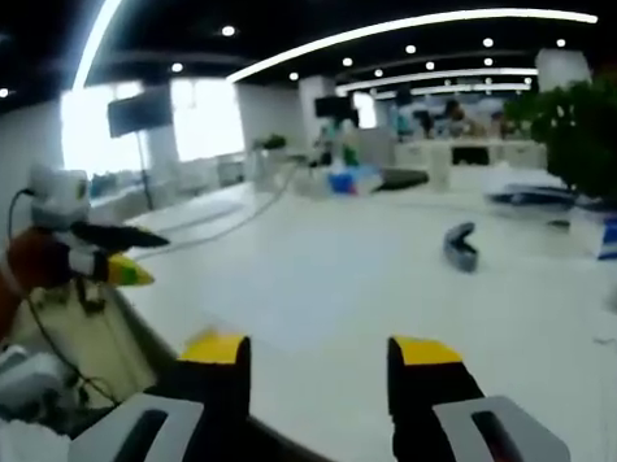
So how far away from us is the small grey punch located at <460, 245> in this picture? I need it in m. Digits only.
0.31

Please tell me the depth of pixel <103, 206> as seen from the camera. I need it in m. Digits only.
1.84

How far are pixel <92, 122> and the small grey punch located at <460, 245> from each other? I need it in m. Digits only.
4.78

